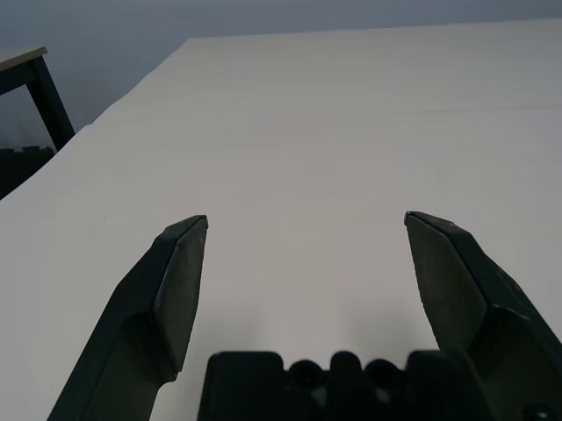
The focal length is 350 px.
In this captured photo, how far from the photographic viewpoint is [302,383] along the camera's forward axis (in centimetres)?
6.3

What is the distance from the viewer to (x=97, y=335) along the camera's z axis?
71 mm

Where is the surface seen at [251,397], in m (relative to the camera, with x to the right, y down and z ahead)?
(-0.005, 0.031, 0.058)

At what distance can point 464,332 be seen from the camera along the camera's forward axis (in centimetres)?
8.4

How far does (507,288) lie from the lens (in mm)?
79

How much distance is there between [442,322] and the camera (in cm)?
9.6

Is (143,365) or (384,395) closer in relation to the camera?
(384,395)

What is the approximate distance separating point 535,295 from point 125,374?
20.4 centimetres

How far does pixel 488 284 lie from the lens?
8.0 cm

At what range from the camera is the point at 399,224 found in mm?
240

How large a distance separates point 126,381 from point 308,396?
0.041 metres

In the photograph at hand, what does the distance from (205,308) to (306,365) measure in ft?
0.445

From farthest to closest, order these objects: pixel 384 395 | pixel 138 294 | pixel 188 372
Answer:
pixel 188 372, pixel 138 294, pixel 384 395

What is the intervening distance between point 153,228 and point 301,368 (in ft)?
0.672

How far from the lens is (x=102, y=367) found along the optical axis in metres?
0.065

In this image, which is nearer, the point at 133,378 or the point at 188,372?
the point at 133,378

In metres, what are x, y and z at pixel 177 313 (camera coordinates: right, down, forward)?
(-0.027, 0.027, 0.091)

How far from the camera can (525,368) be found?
2.78 inches

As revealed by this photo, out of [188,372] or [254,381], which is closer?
[254,381]

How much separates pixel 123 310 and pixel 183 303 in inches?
0.86

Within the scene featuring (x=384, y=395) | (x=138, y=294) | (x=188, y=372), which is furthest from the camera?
(x=188, y=372)

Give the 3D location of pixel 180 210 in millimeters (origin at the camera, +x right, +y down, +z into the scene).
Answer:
(-76, -1, 262)
